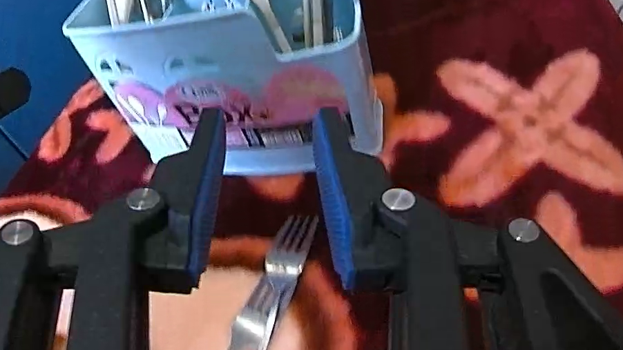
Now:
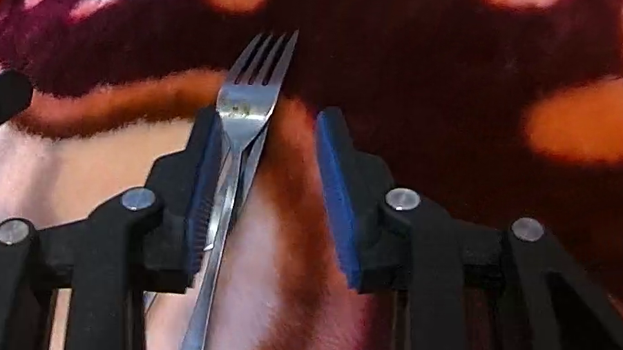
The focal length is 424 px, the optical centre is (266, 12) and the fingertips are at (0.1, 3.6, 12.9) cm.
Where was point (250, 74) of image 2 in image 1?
[287, 243]
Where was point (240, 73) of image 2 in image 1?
[280, 242]
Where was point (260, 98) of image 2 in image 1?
[293, 260]
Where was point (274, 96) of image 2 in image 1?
[302, 260]
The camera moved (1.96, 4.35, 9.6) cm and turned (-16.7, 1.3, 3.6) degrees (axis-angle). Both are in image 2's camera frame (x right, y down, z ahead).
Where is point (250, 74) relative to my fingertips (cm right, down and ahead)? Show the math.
In image 1: (287, 243)
Lens distortion: too large to triangulate
Estimated depth ≈ 16.1 cm
Right of the camera = (x - centre x) × depth / focal length = (250 - 266) × 16.1 / 424 = -0.6 cm
Down from the camera = (y - centre y) × depth / focal length = (74 - 12) × 16.1 / 424 = 2.4 cm
From the fingertips = (right, down, depth) - fingertips = (-0.6, 2.4, 16.1) - (0.1, 3.6, 12.9) = (-0.7, -1.2, 3.2) cm
Between the fingers? no
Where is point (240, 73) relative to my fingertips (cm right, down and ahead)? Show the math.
In image 1: (280, 242)
Lens distortion: too large to triangulate
Estimated depth ≈ 16.3 cm
Right of the camera = (x - centre x) × depth / focal length = (240 - 266) × 16.3 / 424 = -1.0 cm
Down from the camera = (y - centre y) × depth / focal length = (73 - 12) × 16.3 / 424 = 2.3 cm
From the fingertips = (right, down, depth) - fingertips = (-1.0, 2.3, 16.3) - (0.1, 3.6, 12.9) = (-1.1, -1.3, 3.4) cm
Between the fingers? no
